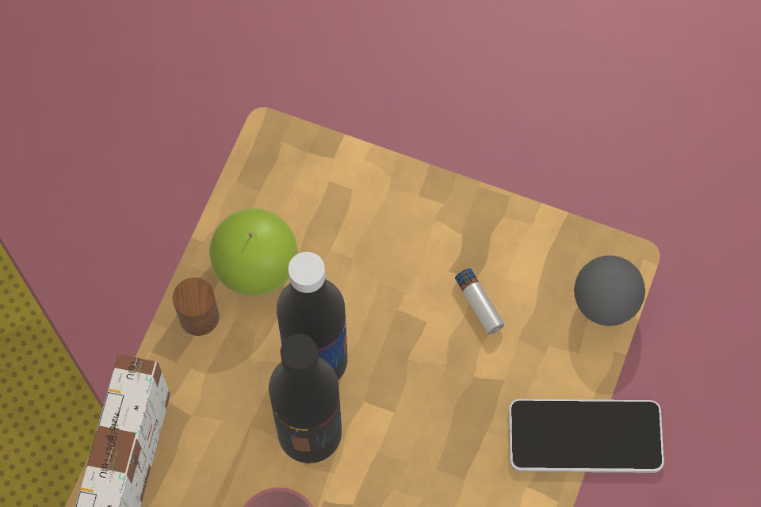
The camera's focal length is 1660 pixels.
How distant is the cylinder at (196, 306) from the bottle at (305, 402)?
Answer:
approximately 0.20 m
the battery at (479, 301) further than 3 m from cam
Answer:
no
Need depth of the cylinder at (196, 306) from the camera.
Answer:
approximately 1.54 m
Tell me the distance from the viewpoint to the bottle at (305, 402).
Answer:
approximately 1.39 m
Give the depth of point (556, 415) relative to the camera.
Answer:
approximately 1.55 m
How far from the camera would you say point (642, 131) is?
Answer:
approximately 1.67 m
